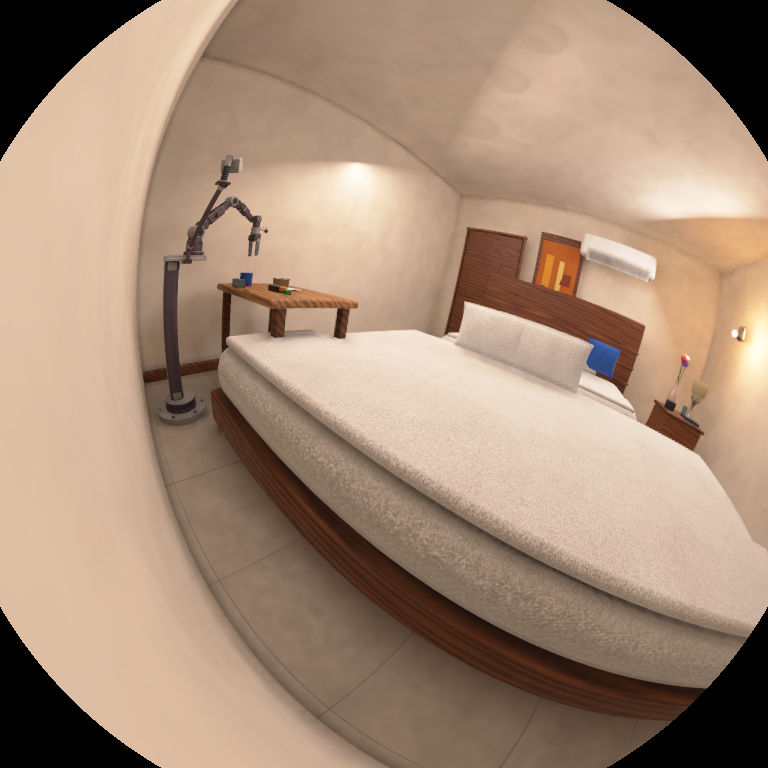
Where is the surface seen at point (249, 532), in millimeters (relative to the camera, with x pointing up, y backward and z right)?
(-580, -842, -525)

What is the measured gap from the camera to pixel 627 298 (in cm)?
260.7

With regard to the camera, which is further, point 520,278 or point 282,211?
point 520,278

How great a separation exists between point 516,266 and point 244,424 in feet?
13.543

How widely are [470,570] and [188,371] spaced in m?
2.381

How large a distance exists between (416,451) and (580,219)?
14.785 feet

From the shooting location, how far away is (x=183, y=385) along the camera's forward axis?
170.5cm

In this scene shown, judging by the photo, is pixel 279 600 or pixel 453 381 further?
pixel 453 381

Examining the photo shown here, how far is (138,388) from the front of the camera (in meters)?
0.820

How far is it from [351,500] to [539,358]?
1.518 metres

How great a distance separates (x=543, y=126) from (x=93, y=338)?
310.9 cm

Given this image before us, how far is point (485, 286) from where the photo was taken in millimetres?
3916

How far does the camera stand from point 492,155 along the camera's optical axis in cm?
219.6

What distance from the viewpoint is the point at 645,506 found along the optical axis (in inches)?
17.94

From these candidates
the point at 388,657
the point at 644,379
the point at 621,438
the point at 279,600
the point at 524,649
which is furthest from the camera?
the point at 644,379

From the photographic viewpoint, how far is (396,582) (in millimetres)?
575

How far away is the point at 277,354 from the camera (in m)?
1.038

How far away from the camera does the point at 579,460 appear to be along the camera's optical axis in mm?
669

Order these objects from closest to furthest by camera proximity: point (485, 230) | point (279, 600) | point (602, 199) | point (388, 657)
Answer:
point (388, 657) < point (279, 600) < point (602, 199) < point (485, 230)

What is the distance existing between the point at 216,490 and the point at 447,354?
5.135ft

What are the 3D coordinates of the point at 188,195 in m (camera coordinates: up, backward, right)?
(1.435, -1.285, -1.488)

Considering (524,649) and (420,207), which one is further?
(420,207)

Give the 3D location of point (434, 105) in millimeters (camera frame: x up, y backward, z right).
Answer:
(2627, -1505, 476)
